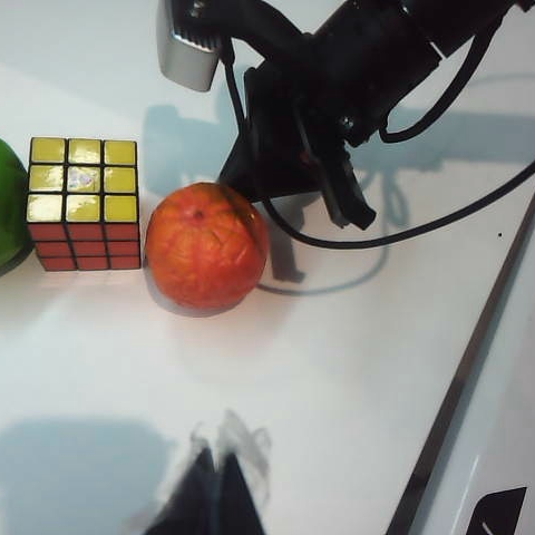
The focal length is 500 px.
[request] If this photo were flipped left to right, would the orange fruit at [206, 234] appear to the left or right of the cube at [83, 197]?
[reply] Left
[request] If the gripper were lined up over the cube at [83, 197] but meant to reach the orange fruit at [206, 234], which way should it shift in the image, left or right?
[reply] Right
